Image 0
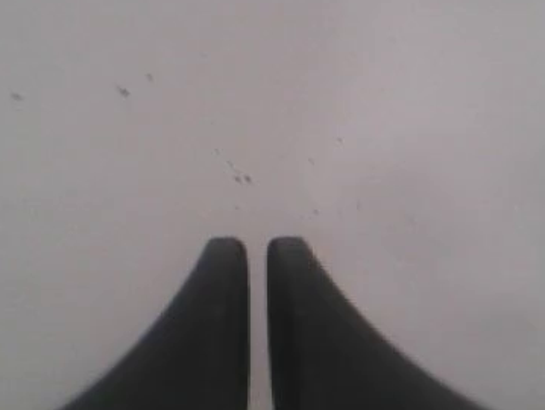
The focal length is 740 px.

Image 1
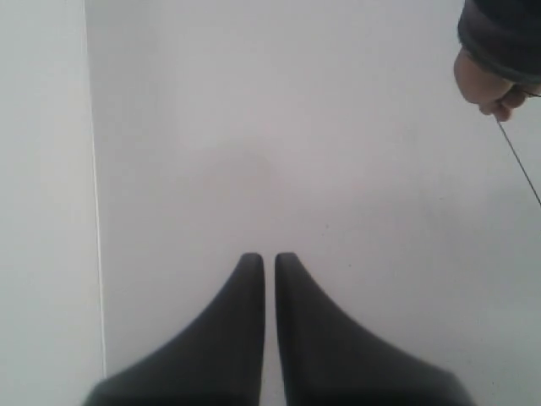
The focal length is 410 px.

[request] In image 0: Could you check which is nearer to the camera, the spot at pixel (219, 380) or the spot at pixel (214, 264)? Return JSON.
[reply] {"answer": "spot at pixel (219, 380)"}
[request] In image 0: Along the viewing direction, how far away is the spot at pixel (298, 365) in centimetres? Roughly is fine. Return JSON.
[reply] {"answer_cm": 8}
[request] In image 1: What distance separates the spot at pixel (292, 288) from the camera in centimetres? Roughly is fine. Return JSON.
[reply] {"answer_cm": 9}
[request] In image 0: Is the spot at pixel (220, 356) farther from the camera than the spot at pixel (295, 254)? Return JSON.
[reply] {"answer": false}
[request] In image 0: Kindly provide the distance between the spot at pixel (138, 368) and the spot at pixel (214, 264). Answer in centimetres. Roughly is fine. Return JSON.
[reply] {"answer_cm": 3}
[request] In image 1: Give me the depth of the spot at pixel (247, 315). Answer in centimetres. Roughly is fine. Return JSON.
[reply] {"answer_cm": 8}
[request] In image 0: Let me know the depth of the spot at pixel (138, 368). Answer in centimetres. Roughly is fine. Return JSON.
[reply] {"answer_cm": 8}
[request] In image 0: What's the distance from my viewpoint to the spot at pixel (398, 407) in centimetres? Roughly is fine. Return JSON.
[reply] {"answer_cm": 7}
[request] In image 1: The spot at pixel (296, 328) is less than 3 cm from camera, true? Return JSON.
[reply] {"answer": false}
